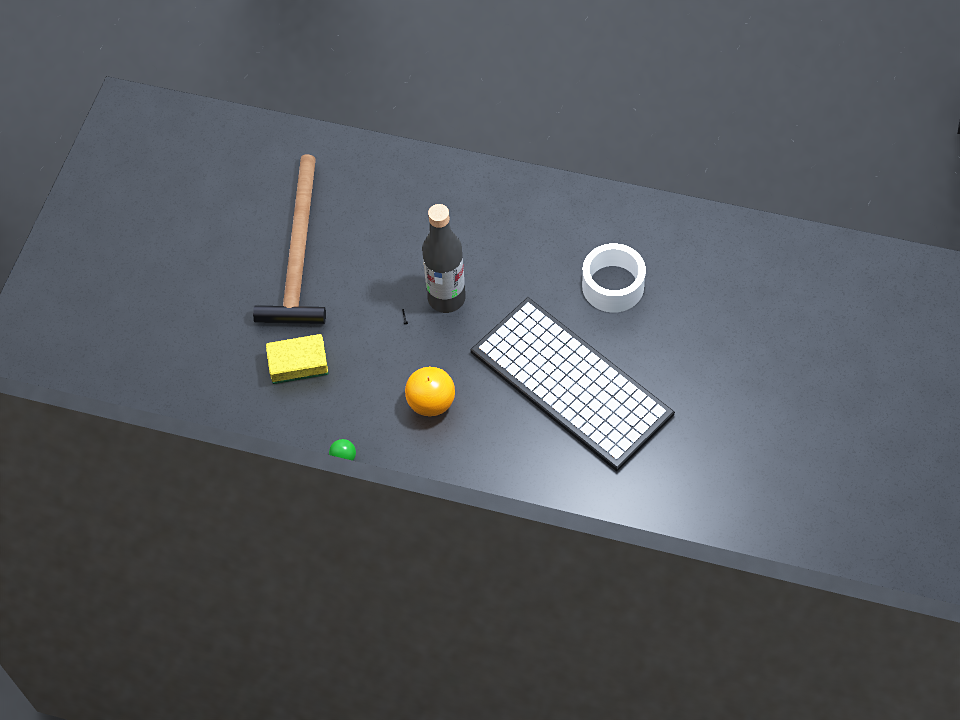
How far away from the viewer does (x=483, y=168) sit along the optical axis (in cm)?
284.8

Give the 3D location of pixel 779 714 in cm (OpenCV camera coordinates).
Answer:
(38.9, 46.0, 224.8)

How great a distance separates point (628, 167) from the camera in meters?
3.937

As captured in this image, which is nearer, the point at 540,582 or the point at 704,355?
the point at 540,582

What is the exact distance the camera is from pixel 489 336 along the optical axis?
2.671 meters

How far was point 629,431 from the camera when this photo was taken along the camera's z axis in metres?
2.580

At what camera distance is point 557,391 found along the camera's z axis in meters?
2.615

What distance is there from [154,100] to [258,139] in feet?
0.665

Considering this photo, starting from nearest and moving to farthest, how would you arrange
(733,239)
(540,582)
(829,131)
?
(540,582)
(733,239)
(829,131)

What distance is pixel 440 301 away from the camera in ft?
8.805

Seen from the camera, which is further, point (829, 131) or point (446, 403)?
point (829, 131)

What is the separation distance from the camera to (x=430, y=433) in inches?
102.59

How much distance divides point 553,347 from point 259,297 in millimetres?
475

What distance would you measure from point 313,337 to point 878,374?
863 mm

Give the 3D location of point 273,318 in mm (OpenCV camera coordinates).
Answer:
(-321, -65, 2694)

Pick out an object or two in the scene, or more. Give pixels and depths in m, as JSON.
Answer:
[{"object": "ball", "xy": [343, 449], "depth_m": 2.553}]

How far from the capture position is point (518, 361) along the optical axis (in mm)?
2643

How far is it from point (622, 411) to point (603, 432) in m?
0.046
